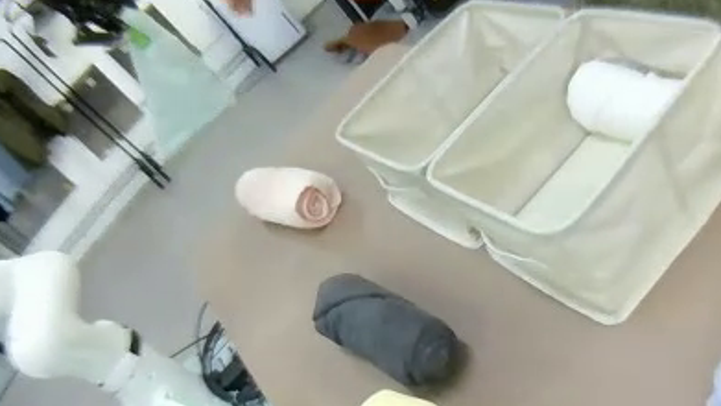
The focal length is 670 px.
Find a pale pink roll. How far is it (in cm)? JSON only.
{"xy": [292, 196], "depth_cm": 96.5}
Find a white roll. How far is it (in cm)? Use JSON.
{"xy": [620, 102], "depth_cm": 69.8}
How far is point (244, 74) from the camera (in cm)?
431.1
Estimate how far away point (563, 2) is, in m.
2.809
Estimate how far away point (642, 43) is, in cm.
67.4
